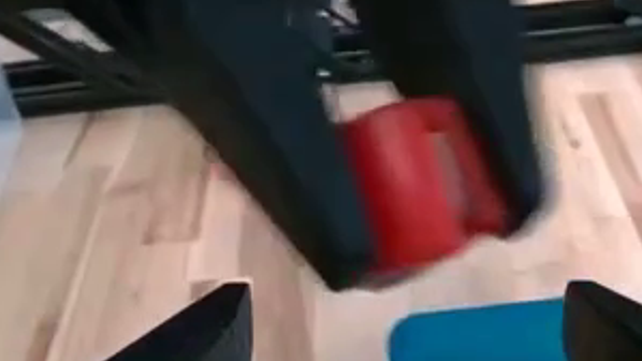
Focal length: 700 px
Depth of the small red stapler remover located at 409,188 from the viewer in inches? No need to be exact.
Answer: 3 inches
